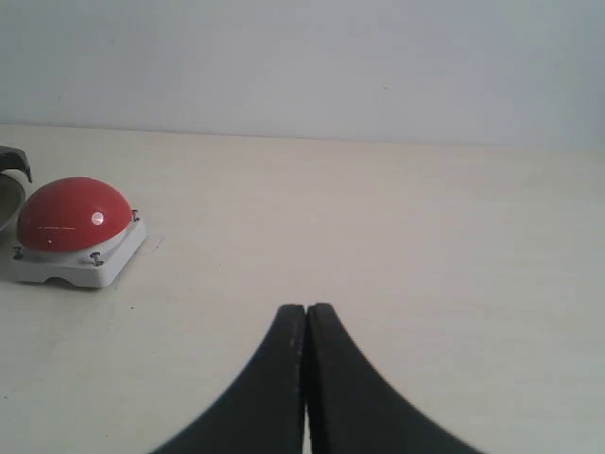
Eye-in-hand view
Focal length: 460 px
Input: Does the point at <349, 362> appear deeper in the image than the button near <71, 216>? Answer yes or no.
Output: no
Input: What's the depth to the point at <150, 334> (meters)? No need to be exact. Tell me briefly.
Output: The point at <150, 334> has a depth from the camera of 0.36m.
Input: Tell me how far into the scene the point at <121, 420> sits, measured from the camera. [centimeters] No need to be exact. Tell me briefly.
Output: Measured from the camera, the point at <121, 420> is 30cm away.
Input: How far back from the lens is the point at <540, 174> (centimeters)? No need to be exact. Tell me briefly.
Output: Along the camera's viewing axis, the point at <540, 174> is 62cm out.
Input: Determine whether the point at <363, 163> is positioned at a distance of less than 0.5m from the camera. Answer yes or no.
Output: no
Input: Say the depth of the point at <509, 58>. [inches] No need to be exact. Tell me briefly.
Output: The depth of the point at <509, 58> is 24in.
